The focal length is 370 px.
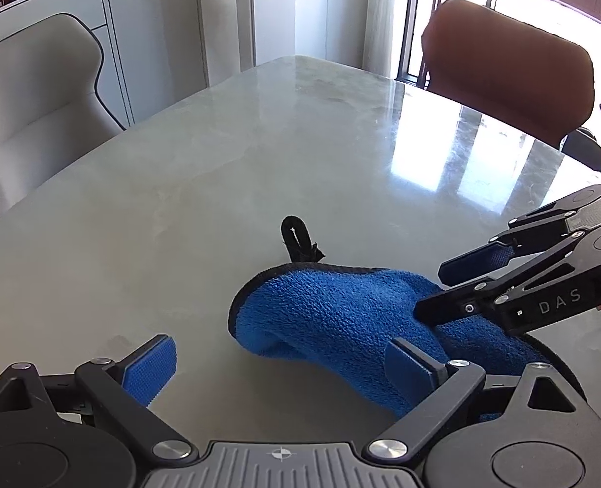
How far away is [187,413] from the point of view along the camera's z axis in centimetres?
18.9

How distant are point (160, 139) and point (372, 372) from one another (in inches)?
13.75

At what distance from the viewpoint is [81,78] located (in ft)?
2.449

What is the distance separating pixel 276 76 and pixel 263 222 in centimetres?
32.2

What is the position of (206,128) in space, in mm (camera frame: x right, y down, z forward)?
(-107, -134, 404)

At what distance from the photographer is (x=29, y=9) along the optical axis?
64.9cm

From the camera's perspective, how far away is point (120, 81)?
1.061 meters

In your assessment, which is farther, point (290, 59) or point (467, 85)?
point (467, 85)

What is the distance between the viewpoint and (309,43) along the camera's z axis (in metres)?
1.669

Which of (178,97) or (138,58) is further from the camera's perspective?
(178,97)

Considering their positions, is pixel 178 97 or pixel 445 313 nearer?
pixel 445 313

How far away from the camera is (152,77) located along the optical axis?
1.163 m

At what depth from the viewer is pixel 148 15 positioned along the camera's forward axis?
3.291 feet

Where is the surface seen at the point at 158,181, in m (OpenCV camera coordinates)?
(-0.135, -0.061, 0.334)

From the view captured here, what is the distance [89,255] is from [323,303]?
0.692 ft

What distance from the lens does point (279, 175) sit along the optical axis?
343mm

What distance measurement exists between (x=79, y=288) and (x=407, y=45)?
8.189ft

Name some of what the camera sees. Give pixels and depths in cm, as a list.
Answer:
- blue terry towel (341, 311): 16.1 cm
- brown chair (509, 66): 70.9 cm
- sideboard (40, 9): 68.0 cm
- marble table (189, 198): 31.8 cm
